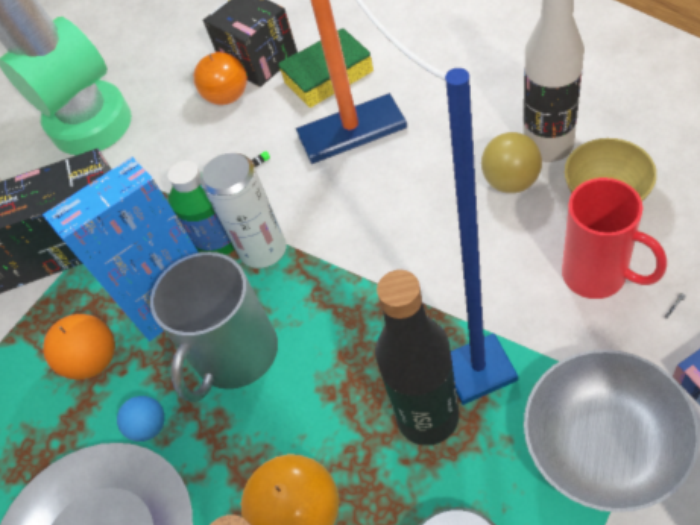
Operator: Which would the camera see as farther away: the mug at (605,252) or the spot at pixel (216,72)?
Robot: the spot at pixel (216,72)
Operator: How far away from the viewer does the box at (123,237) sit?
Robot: approx. 71.1 cm
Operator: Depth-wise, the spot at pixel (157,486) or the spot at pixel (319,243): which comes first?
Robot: the spot at pixel (157,486)
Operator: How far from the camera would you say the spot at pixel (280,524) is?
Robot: approx. 61.8 cm
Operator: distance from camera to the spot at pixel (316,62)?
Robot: approx. 97.3 cm
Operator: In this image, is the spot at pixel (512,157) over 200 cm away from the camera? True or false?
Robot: false
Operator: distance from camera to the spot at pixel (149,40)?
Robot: approx. 109.9 cm
